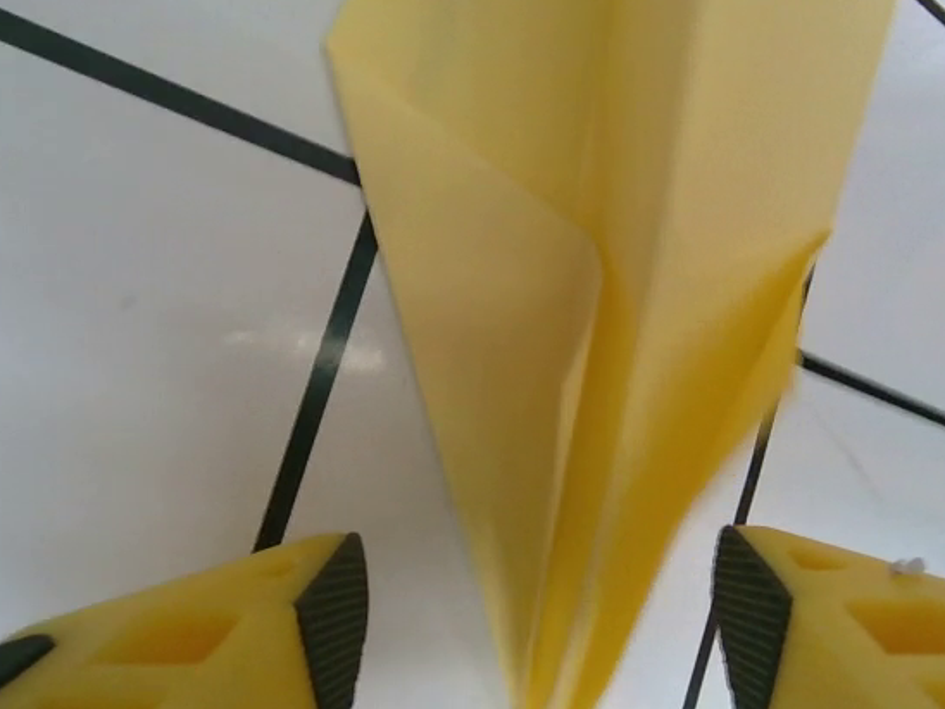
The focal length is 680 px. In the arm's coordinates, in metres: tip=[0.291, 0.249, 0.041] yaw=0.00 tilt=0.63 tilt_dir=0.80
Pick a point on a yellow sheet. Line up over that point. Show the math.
Yellow sheet: pixel (604, 92)
Where the gripper would land: (456, 505)
Offset right in the image ≈ 0.031 m
Offset up in the image ≈ 0.076 m
Image right, in the arm's axes = (cos(yaw), sin(yaw)) = (cos(0.00), sin(0.00)) = (1.000, 0.000)
Image up, in the arm's axes = (-sin(yaw), cos(yaw)) = (0.000, 1.000)
Move = offset right × image right + offset up × image up = 0.031 × (1.000, 0.000) + 0.076 × (0.000, 1.000) = (0.031, 0.076) m
Goal = tip + move = (0.291, 0.249) + (0.031, 0.076) = (0.322, 0.325) m
Length of the move = √(0.031² + 0.076²) = 0.082 m
Lined up before the move (within 0.02 m)? 0.082 ≥ 0.02, so no
